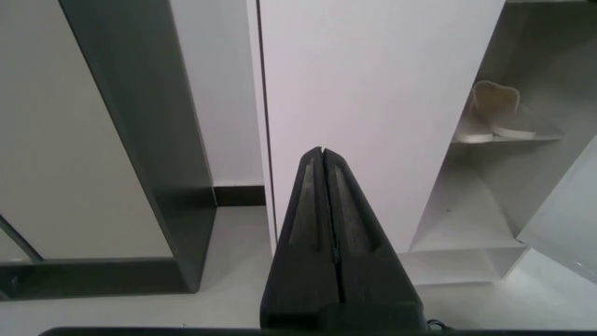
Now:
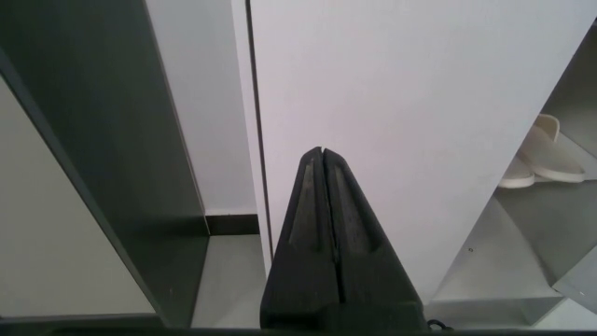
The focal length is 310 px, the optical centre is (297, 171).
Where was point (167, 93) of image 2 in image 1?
[183, 73]
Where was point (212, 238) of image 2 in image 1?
[219, 209]
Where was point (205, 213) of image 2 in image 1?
[213, 184]
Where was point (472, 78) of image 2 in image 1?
[423, 40]
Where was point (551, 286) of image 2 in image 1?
[515, 237]
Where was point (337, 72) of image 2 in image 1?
[322, 35]
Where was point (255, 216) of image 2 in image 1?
[260, 187]
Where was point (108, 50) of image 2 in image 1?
[141, 30]
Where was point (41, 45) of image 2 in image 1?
[100, 20]
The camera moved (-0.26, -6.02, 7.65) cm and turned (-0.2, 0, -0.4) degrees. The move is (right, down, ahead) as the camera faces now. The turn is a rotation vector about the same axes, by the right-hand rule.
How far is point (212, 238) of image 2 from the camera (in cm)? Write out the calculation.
In image 1: (219, 209)
Lens distortion: small
With the camera's turn undone = (219, 209) rotated by (0.2, 0, 0.4) degrees = (219, 207)
Shift in y = 207 − 238 = -31 px
Pixels from centre = 207 − 171 = 36 px
Depth = (focal length × move down − pixels from centre × move ahead) ÷ shift = (310 × (-6.02) − 36 × 7.65) ÷ (-31) = (-1866.2 − 275.4) ÷ (-31) = -2141.6 ÷ (-31) = 69.1 cm
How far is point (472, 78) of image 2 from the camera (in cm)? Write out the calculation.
In image 1: (423, 40)
Lens distortion: small
With the camera's turn undone = (423, 40) rotated by (0.2, 0, 0.4) degrees = (424, 40)
Shift in x = 424 − 472 = -48 px
Pixels from centre = 424 − 297 = 127 px
Depth = (focal length × move right − pixels from centre × move ahead) ÷ shift = (310 × (-0.26) − 127 × 7.65) ÷ (-48) = (-80.6 − 971.55) ÷ (-48) = -1052.15 ÷ (-48) = 21.9 cm
